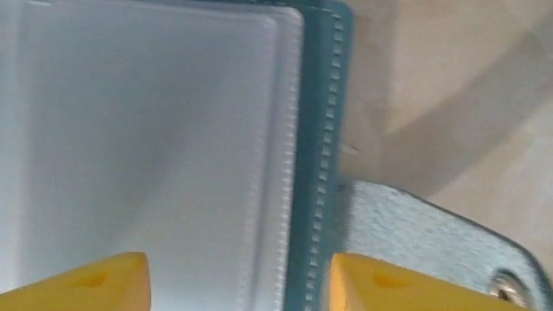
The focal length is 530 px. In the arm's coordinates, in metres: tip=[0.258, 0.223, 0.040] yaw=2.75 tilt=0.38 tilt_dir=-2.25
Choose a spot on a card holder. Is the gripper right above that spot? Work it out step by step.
Card holder: at (158, 156)
Where the gripper would land: (224, 214)
Gap right in the image ≈ -0.016 m
Gap up in the image ≈ 0.015 m
Image right, in the arm's axes = (cos(yaw), sin(yaw)) = (cos(2.75), sin(2.75)) = (-0.924, 0.382)
Image up, in the arm's axes = (-sin(yaw), cos(yaw)) = (-0.382, -0.924)
Move = gap right · image right + gap up · image up = -0.016 · (-0.924, 0.382) + 0.015 · (-0.382, -0.924) = (0.009, -0.020) m
Target = tip + move = (0.258, 0.223) + (0.009, -0.020) = (0.267, 0.203) m
Distance to move = √(0.009² + (-0.020)²) = 0.022 m
Lined up (within 0.02 m)? 0.022 ≥ 0.02, so no
